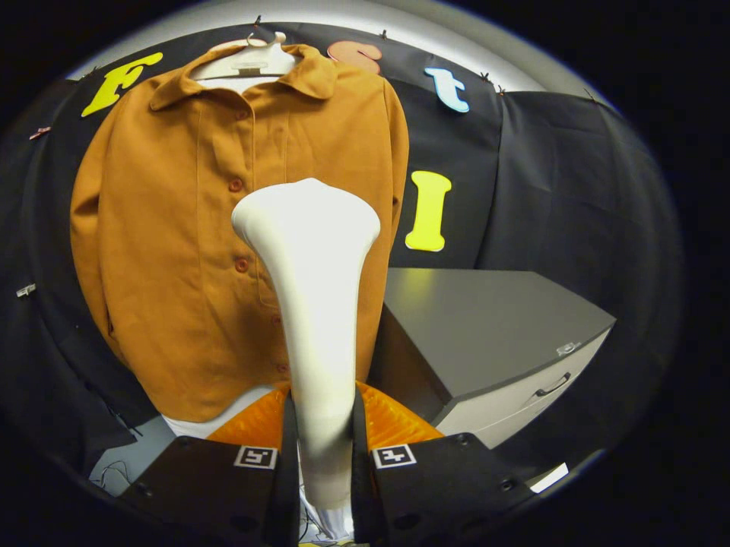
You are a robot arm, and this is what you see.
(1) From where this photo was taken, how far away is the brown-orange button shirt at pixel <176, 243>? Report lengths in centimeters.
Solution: approximately 20.3 cm
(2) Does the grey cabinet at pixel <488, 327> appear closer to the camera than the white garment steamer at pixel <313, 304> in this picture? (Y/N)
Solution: N
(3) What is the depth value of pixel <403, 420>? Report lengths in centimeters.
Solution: approximately 9.4 cm
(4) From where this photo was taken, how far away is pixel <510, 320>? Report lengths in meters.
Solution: approximately 0.304 m
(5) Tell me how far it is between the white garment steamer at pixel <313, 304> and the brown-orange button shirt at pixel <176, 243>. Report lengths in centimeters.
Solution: approximately 20.1 cm
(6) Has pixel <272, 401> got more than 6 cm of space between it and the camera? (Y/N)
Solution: Y
